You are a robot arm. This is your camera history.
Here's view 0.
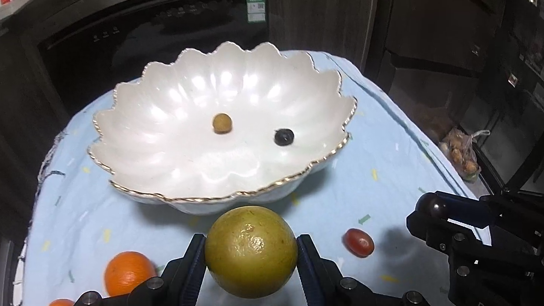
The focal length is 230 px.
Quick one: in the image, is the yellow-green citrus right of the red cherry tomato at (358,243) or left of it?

Left

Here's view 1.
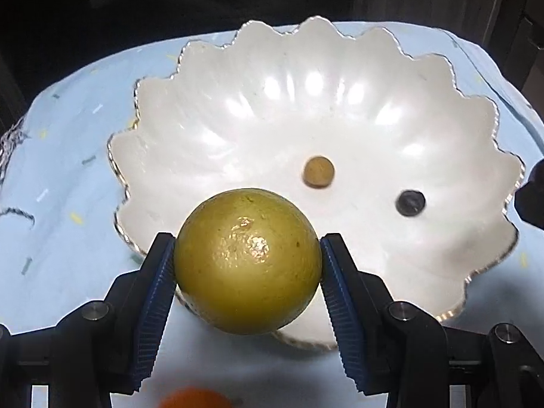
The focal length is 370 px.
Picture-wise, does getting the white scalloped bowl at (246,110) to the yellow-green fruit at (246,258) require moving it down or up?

Down

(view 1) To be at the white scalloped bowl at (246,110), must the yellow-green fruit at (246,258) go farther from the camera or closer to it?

Farther

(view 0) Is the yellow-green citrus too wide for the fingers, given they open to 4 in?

No

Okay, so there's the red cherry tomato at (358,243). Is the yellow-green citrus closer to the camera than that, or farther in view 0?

Closer

